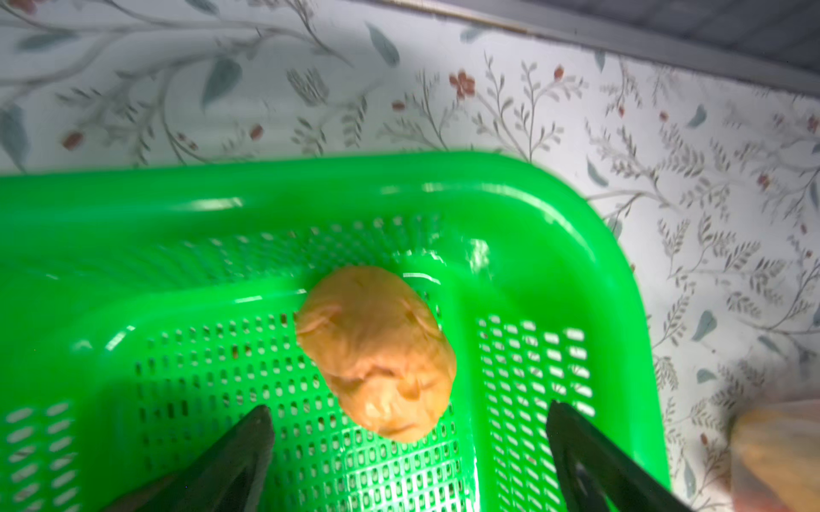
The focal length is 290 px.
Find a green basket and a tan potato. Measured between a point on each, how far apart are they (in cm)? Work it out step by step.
Green basket: at (160, 269), depth ≈ 11.2 cm
Tan potato: at (371, 338), depth ≈ 12.4 cm
Difference across the image ≈ 8.6 cm
Depth difference = 12.4 - 11.2 = 1.2 cm
Total distance = √(difference across the image² + depth difference²) = √(8.6² + 1.2²) = 8.7 cm
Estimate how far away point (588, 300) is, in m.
0.110
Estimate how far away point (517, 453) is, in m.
0.160
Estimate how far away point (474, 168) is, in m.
0.095
